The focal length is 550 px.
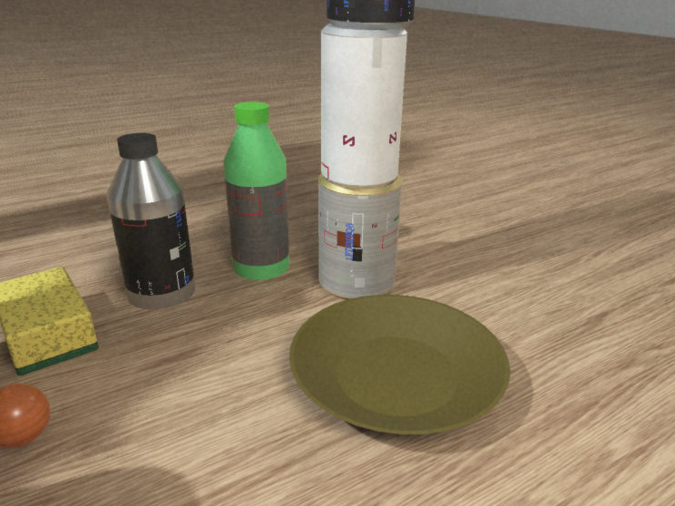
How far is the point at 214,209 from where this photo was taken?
0.692 metres

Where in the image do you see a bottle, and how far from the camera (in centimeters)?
(150, 227), 45.7 centimeters

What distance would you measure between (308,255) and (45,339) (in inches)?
10.31

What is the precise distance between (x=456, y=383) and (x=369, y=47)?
0.252 meters

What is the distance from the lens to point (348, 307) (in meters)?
0.463

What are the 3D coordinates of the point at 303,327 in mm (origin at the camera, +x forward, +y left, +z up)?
(432, 26, -58)

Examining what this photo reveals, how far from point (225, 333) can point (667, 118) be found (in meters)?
1.069

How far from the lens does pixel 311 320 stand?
44.1cm

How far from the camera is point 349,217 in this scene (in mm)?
468

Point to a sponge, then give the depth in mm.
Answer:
(43, 319), 417 mm

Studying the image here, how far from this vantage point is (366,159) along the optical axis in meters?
0.441

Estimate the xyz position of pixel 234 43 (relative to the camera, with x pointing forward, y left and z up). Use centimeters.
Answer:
(199.6, 36.8, 74.9)

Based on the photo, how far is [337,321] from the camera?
0.453 meters

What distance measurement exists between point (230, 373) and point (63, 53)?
1.710 metres

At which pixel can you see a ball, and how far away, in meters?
[14, 415], 0.334 meters

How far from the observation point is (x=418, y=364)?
0.425 m

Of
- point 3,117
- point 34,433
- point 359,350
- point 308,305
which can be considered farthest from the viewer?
point 3,117

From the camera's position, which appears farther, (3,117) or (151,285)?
(3,117)

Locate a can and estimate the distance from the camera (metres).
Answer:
[361, 105], 0.421 metres

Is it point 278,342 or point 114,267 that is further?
point 114,267

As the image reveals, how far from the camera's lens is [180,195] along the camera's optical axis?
0.471 metres
